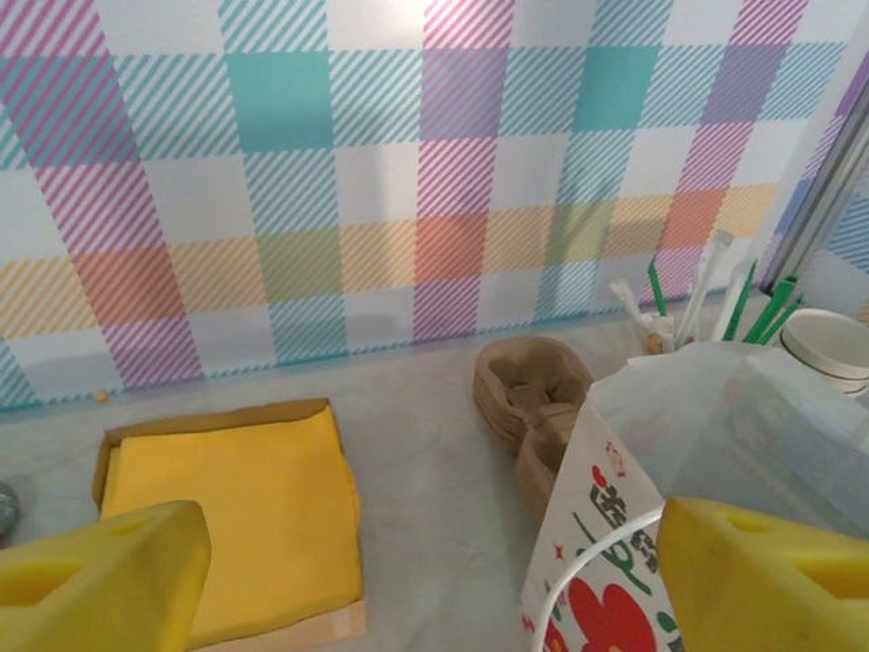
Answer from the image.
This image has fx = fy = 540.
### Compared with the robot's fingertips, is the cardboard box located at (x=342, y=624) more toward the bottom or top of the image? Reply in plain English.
The cardboard box located at (x=342, y=624) is closer to the bottom edge than the robot's fingertips.

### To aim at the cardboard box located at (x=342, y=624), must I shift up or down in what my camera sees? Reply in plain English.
Down.

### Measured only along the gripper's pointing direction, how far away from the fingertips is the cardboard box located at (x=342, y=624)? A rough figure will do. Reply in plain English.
Looks like 0.19 m.

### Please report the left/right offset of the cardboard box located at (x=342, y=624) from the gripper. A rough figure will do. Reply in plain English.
0.06 m to the left, more or less.

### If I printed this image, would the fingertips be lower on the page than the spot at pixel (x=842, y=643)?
No.

